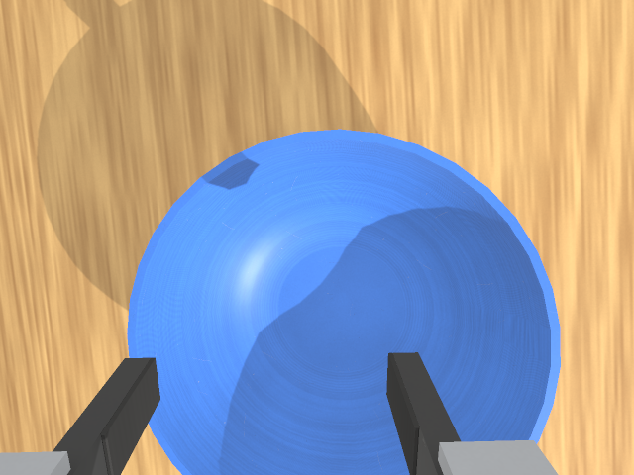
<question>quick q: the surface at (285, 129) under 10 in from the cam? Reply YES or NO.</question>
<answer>YES.</answer>
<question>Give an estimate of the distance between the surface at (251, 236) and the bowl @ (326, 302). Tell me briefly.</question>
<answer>It's about 1.9 in.</answer>
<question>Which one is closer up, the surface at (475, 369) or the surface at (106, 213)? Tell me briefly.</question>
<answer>The nearer one is the surface at (475, 369).</answer>
